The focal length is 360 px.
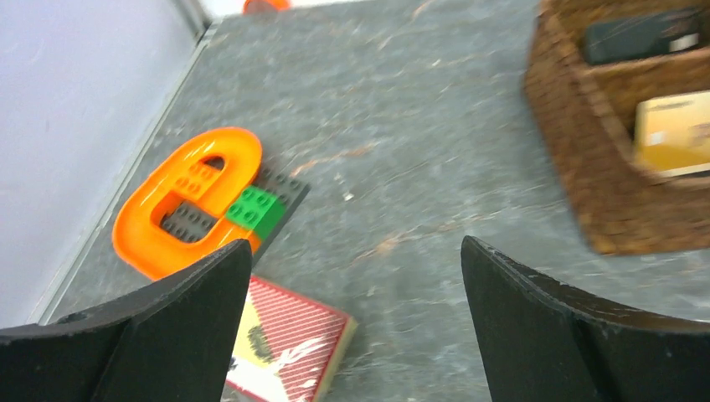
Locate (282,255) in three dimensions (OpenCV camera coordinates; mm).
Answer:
(-61, 42, 280)

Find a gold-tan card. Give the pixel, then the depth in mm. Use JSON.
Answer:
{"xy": [674, 135], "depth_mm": 248}

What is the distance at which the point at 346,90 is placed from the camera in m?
0.382

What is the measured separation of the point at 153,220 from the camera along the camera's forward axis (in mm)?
293

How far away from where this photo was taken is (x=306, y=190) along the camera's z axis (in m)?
0.309

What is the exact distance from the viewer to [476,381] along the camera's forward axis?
20.9 cm

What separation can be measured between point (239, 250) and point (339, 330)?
11.3cm

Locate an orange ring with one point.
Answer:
[138, 227]

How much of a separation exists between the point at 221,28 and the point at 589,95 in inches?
19.04

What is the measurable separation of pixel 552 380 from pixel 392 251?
18.8cm

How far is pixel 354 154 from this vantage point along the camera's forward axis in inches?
12.88

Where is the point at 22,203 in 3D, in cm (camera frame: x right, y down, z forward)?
(-31.3, 0.2, 33.1)

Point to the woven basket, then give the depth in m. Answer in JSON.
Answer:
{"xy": [586, 193], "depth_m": 0.232}

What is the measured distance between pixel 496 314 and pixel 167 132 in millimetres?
398

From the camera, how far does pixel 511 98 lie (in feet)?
1.089

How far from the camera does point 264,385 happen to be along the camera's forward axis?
209 millimetres

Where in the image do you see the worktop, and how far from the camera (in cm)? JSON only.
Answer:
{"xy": [402, 126], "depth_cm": 33.7}

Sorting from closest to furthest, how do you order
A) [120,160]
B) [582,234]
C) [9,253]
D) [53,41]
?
[582,234] < [9,253] < [53,41] < [120,160]

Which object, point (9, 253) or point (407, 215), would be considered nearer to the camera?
point (407, 215)

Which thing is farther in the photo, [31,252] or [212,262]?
[31,252]

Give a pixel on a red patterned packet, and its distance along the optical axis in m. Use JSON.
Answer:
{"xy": [289, 338], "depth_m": 0.222}

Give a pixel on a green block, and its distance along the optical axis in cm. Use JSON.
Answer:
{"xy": [255, 209], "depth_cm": 27.4}

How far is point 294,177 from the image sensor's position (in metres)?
0.326
